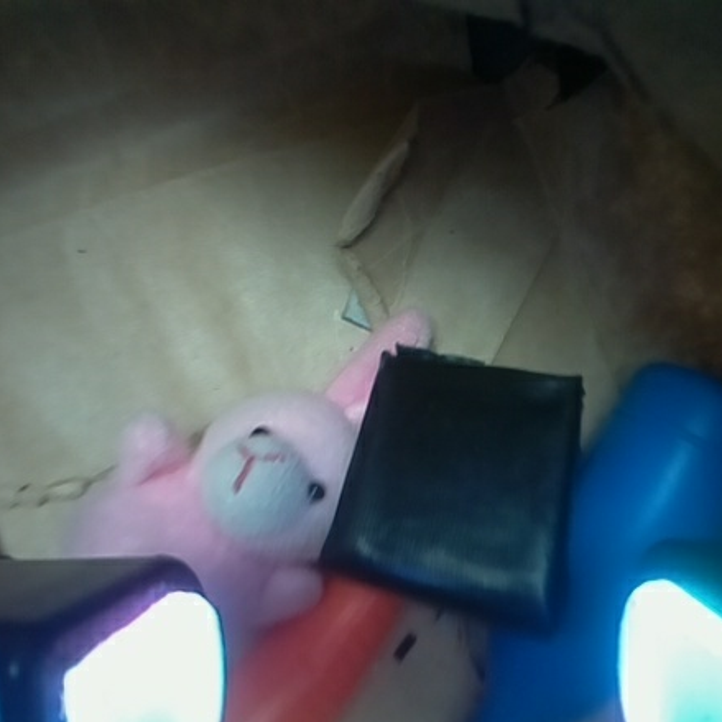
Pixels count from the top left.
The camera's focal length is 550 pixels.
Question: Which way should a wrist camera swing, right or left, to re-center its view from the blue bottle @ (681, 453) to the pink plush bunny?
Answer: Left.

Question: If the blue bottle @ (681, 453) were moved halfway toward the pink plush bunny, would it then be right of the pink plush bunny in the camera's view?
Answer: Yes.

